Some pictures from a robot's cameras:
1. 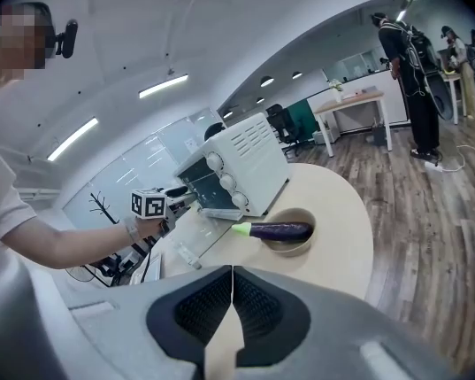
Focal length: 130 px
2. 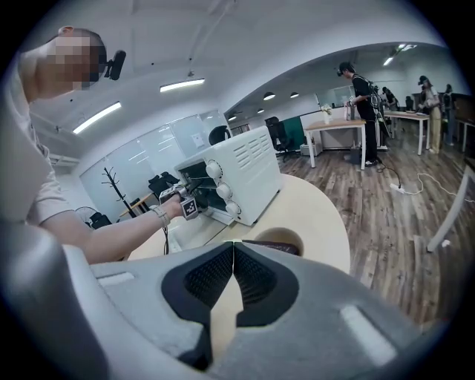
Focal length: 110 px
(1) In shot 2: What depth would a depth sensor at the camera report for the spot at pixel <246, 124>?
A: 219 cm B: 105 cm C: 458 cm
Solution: C
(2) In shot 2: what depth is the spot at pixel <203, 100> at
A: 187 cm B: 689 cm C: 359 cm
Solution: C
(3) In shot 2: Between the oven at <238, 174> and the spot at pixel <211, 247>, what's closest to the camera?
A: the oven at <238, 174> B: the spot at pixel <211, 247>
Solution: B
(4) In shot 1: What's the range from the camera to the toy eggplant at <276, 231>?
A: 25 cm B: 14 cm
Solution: A
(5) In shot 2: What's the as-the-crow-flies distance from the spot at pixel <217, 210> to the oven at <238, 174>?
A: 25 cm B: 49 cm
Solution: A
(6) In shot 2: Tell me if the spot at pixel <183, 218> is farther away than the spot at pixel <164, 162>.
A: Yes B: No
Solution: B
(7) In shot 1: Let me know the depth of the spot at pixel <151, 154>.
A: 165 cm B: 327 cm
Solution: B
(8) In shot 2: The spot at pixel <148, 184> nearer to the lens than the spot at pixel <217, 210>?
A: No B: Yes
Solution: A
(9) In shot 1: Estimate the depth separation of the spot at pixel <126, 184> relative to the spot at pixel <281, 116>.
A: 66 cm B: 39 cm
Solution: B
